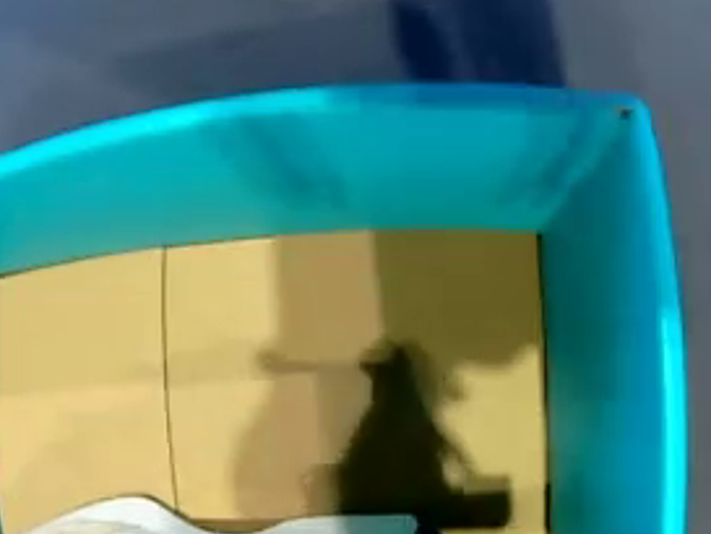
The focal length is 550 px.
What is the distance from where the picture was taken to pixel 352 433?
0.930 feet

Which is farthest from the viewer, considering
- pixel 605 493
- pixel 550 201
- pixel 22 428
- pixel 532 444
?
pixel 22 428

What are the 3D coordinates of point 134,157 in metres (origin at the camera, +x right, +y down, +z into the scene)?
(-0.084, -0.045, 0.196)

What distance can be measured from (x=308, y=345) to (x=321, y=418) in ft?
0.13

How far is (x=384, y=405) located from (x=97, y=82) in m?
0.30

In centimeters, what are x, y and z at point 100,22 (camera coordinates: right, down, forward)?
(-19.8, -20.0, 36.5)

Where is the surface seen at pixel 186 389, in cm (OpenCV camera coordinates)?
(-9.7, 6.5, 29.7)

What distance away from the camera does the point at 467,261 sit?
0.977ft

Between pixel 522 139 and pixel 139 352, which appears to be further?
pixel 139 352

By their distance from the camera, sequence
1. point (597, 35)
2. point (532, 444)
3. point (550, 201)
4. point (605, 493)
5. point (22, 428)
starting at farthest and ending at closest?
point (597, 35) → point (22, 428) → point (532, 444) → point (550, 201) → point (605, 493)

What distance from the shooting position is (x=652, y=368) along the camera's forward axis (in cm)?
15.5

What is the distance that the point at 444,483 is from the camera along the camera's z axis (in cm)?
27.3

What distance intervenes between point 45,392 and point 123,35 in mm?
252

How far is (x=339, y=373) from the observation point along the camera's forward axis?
291 millimetres

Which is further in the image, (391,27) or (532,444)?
(391,27)

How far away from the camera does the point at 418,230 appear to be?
304 mm

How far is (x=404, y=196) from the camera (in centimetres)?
25.7

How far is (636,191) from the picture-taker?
0.546 feet

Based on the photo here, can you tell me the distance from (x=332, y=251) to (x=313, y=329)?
0.144 ft

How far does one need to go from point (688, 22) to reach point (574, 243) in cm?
24.8

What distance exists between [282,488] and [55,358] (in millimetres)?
167

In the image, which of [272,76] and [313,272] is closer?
[313,272]

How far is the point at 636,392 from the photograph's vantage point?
0.547 ft
